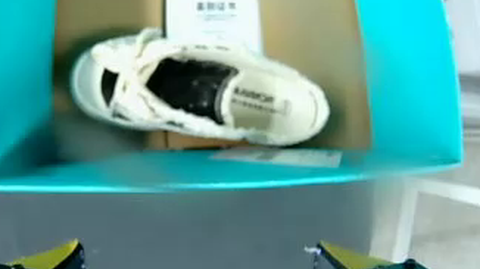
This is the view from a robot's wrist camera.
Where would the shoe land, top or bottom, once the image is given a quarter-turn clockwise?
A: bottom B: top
B
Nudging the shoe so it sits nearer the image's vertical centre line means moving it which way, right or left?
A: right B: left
A
